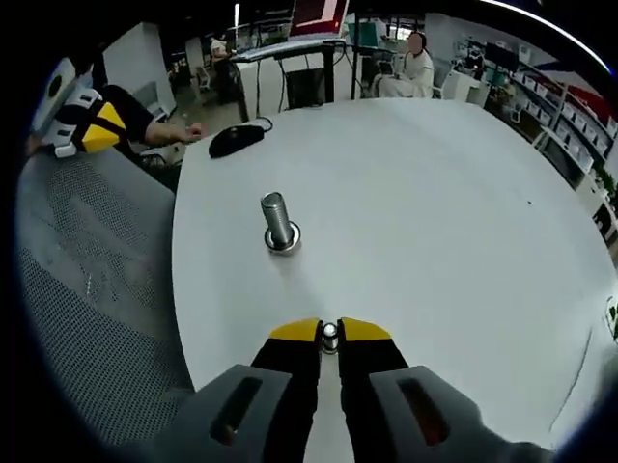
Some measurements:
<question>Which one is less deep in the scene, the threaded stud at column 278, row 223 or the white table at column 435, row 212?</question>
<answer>The threaded stud is in front.</answer>
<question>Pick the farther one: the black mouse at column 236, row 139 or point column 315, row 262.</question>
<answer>The black mouse at column 236, row 139, I'd say.</answer>
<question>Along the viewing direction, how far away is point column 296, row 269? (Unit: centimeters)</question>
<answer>I'd estimate 19.6 centimeters.</answer>
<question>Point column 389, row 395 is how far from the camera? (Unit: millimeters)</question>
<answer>Depth: 44 millimeters.</answer>
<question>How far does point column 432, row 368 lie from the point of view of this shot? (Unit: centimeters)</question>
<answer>Maybe 13.1 centimeters.</answer>
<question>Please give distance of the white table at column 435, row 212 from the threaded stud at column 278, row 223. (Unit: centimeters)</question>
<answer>approx 19.5 centimeters</answer>
